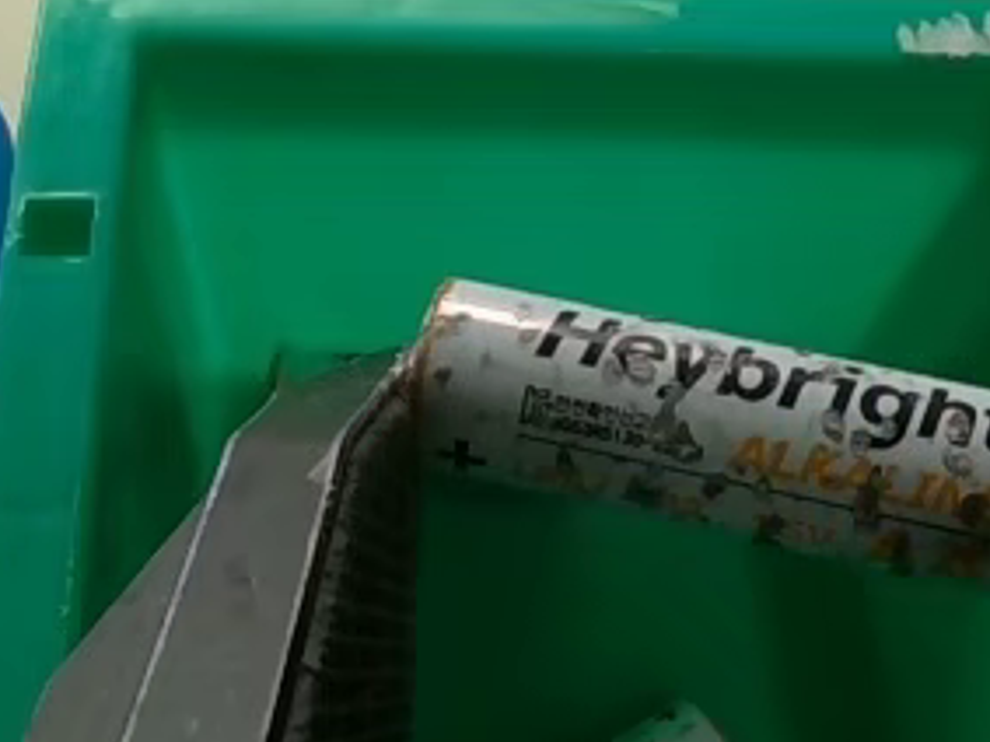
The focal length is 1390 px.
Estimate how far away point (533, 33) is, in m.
0.15
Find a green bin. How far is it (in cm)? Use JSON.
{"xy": [267, 148], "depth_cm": 15.8}
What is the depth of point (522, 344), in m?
0.10
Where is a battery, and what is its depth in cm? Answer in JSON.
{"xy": [781, 446], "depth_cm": 9.5}
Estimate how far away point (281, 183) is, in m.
0.16
